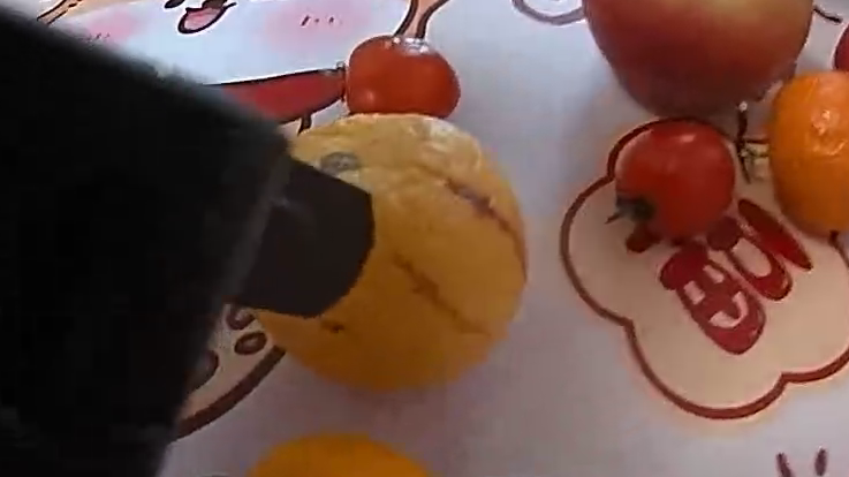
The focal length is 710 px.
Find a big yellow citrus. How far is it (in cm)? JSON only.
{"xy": [437, 293], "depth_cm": 10.8}
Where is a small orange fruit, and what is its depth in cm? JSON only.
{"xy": [826, 136], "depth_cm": 12.7}
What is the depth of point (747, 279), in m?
0.145
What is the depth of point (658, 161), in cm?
14.3
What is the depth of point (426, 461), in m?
0.135
